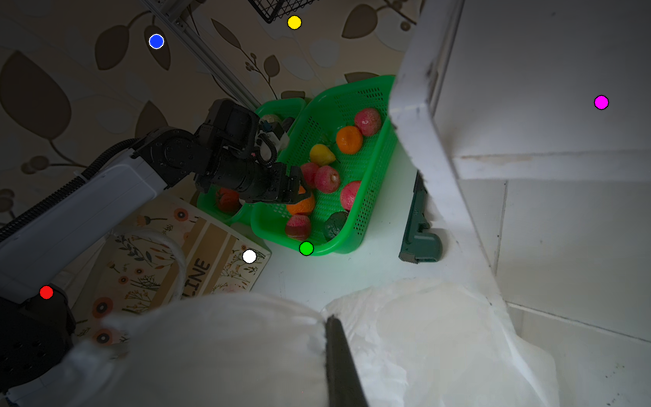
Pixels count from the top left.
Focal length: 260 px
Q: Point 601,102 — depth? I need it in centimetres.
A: 6.3 cm
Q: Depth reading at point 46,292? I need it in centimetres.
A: 31.6 cm
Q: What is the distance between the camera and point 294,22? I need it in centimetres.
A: 50.8 cm
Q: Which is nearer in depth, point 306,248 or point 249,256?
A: point 306,248
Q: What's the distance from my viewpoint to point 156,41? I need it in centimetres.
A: 63.9 cm
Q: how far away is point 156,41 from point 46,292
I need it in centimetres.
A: 59.3 cm
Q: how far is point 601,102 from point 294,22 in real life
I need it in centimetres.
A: 56.7 cm
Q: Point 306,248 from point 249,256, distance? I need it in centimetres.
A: 24.5 cm
